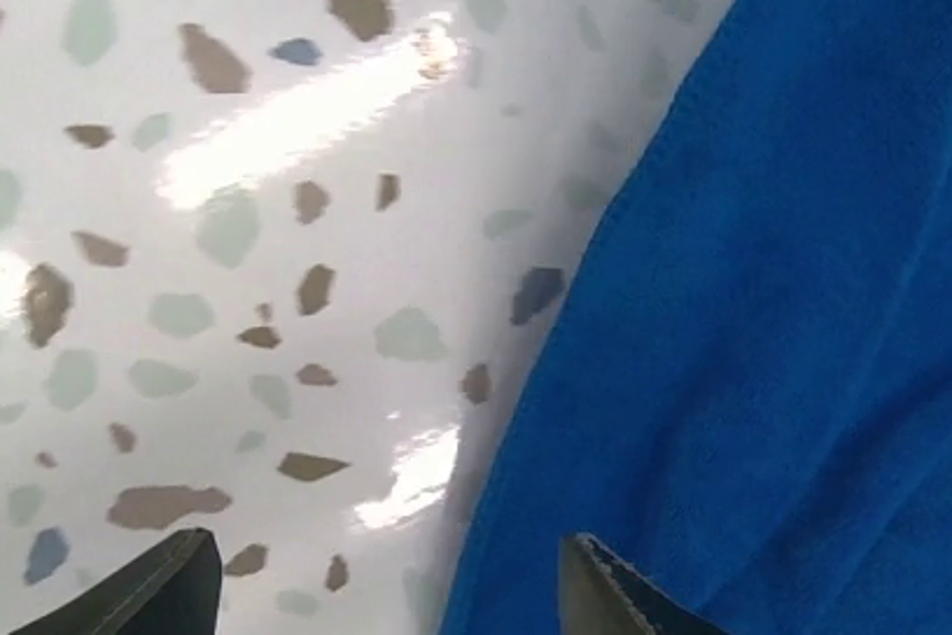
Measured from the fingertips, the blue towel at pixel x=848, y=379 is 169 mm away.
